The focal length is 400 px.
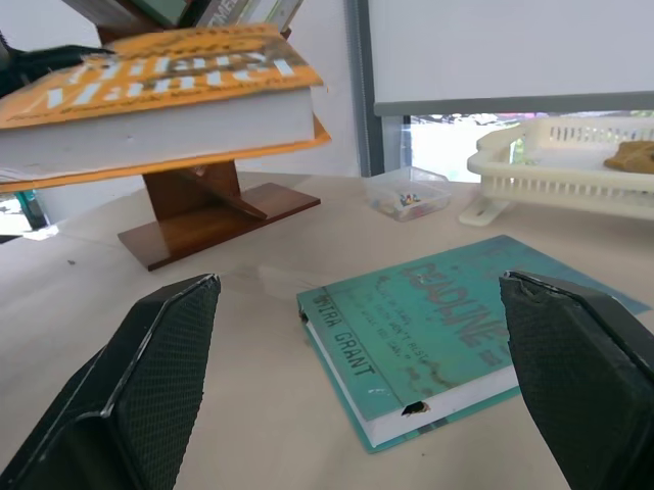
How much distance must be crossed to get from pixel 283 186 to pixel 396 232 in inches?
12.71

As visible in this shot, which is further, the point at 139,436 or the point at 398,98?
the point at 398,98

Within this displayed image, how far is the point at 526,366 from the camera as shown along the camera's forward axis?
8.7 cm

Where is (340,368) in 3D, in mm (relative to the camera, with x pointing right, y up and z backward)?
(13, -83, -270)

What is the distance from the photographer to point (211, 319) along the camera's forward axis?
0.095 meters

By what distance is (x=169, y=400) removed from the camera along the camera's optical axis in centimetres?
7.1

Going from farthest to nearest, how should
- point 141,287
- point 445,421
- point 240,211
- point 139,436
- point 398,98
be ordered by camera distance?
point 398,98 → point 240,211 → point 141,287 → point 445,421 → point 139,436

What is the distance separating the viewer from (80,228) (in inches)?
27.85

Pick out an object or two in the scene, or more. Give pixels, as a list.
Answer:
- small clear box (409, 195)

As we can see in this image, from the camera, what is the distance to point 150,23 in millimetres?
449

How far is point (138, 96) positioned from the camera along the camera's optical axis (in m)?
0.196

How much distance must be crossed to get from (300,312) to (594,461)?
0.297 metres

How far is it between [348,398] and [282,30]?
0.480m

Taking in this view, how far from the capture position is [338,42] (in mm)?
859

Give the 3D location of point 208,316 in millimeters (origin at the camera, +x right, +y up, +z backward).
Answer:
(-27, -17, -94)

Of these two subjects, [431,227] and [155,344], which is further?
[431,227]

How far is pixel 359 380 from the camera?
0.257 metres

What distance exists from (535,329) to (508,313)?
13mm
